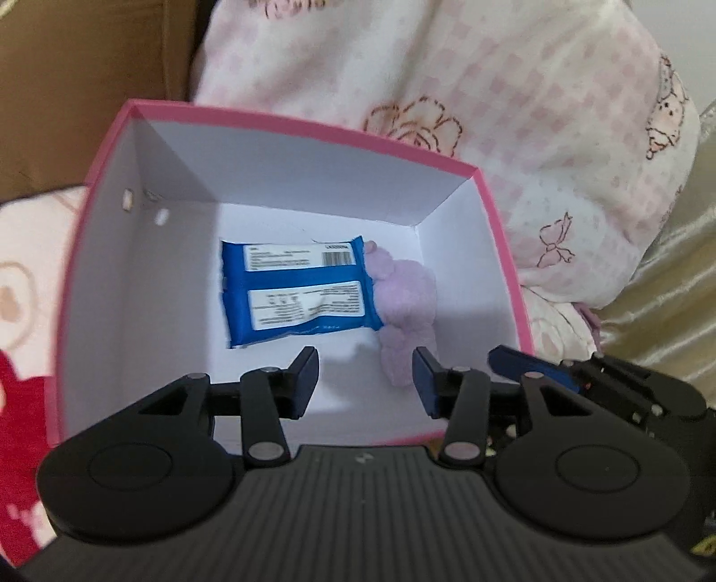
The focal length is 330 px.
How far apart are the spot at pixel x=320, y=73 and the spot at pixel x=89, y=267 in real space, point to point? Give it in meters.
The spot at pixel x=320, y=73 and the spot at pixel x=89, y=267 are 0.203 meters apart.
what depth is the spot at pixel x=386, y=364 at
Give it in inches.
The distance between the lens and the spot at pixel x=386, y=364 is 10.0 inches.
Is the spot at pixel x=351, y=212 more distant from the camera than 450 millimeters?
no
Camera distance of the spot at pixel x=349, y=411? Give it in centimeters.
The spot at pixel x=349, y=411 appears at a camera distance of 25.1 centimeters.
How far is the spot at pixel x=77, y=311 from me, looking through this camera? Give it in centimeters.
The camera is separated from the spot at pixel x=77, y=311 by 12.2 centimeters.
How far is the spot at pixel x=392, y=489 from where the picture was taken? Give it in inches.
The estimated depth of the spot at pixel x=392, y=489 from the camera is 2.0 inches.
